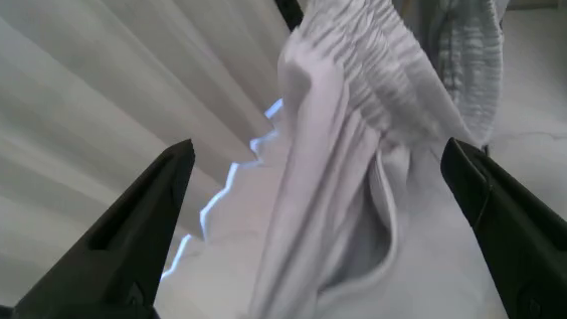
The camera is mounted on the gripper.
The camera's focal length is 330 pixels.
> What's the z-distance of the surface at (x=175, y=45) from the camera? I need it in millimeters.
1167
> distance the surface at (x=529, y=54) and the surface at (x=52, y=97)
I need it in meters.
1.613
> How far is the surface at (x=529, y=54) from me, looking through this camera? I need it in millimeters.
1179
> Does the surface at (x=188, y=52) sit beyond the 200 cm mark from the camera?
no
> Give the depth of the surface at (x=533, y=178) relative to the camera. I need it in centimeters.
95.3
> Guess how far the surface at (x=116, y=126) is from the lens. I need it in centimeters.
109.8
